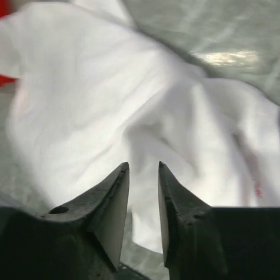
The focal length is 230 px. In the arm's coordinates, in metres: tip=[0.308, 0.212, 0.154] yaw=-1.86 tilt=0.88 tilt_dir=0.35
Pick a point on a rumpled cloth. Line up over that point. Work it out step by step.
Rumpled cloth: pixel (135, 94)
Going straight down, the gripper lands at: (210, 140)
Offset right in the image ≈ -0.091 m
Offset up in the image ≈ 0.044 m
Image right, in the arm's axes = (cos(yaw), sin(yaw)) = (cos(-1.86), sin(-1.86)) = (-0.285, -0.958)
Image up, in the arm's axes = (-sin(yaw), cos(yaw)) = (0.958, -0.285)
Move = offset right × image right + offset up × image up = -0.091 × (-0.285, -0.958) + 0.044 × (0.958, -0.285) = (0.068, 0.075) m
Goal = tip + move = (0.308, 0.212) + (0.068, 0.075) = (0.376, 0.287) m
Length of the move = √(0.068² + 0.075²) = 0.101 m
Lined up to begin with (within 0.02 m)? 0.101 ≥ 0.02, so no
